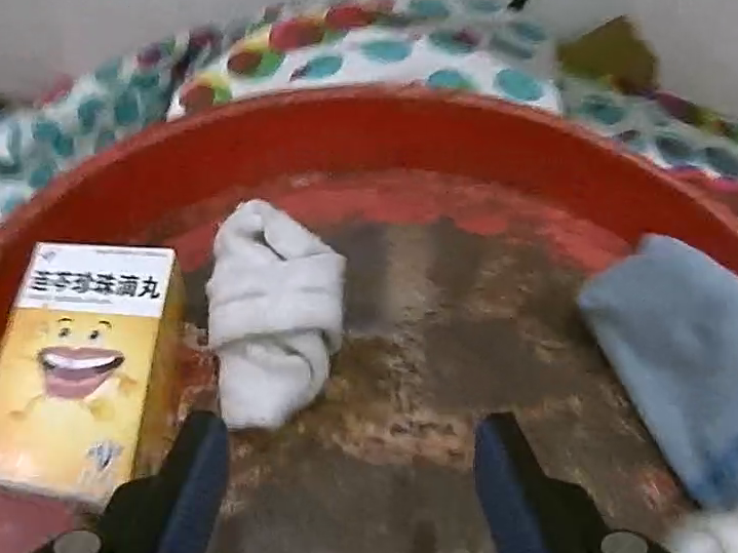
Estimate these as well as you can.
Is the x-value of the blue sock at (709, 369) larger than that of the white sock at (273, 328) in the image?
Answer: yes
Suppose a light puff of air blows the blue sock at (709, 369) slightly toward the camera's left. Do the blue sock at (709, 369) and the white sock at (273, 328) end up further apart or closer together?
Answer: closer together
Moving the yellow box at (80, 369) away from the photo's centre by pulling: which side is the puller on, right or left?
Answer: left
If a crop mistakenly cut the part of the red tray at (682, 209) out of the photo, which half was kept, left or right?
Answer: left
